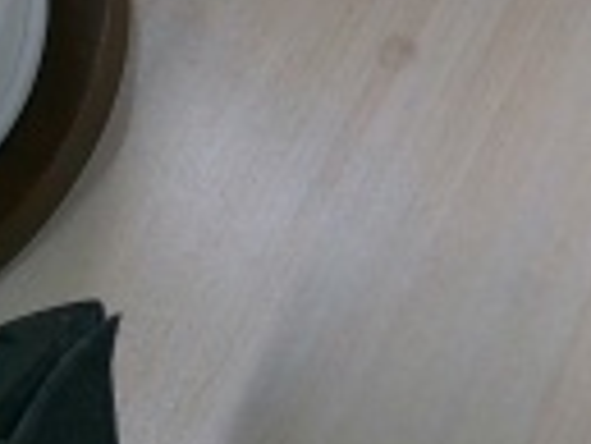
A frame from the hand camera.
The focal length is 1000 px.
### Report the depth value at the point at <98, 34>.
About 153 millimeters from the camera.

### Report the depth value at the round brown holder @ <2, 176>.
About 146 millimeters from the camera.

### Report the depth value at the point at <588, 208>.
About 154 millimeters from the camera.

### Report the depth value at the point at <400, 231>.
About 154 millimeters from the camera.

### Report the depth value at the point at <442, 313>.
About 150 millimeters from the camera.

### Report the depth value at the point at <565, 409>.
About 145 millimeters from the camera.

### Range to the point at <300, 244>?
155 millimeters from the camera.

### Tell me how far into the scene the point at <167, 112> sits, measured from the camera.
162 millimeters from the camera.

